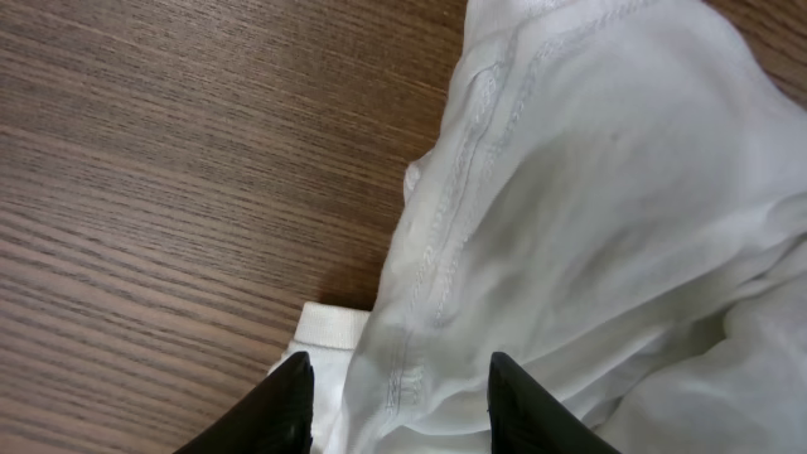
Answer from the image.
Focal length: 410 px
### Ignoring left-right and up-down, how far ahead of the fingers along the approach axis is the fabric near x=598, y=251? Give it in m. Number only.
0.051

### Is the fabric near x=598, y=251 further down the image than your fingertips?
no

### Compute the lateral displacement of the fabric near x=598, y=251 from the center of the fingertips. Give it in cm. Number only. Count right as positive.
6.7

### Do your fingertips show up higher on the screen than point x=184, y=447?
yes

